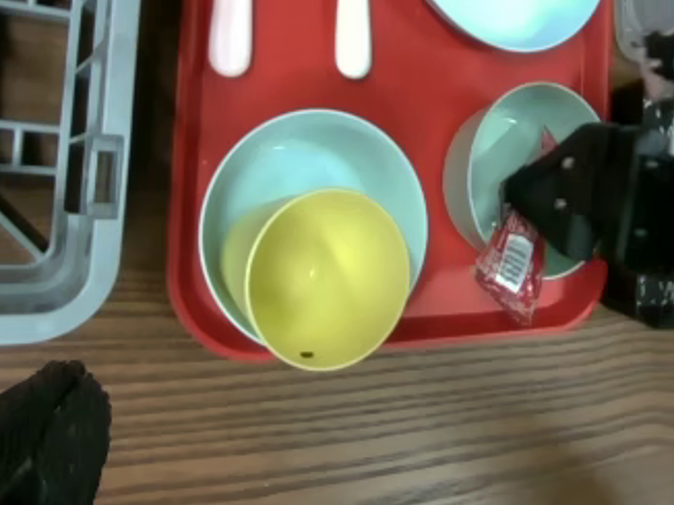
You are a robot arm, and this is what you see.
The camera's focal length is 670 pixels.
Prompt: Taking x to grow rightward, would the offset dx = x_object - x_centre for the cup be positive or negative?
Response: positive

Prompt: If the image were mistakenly rotated 180 degrees, which side of centre would the cup land on, left or right?
Response: left

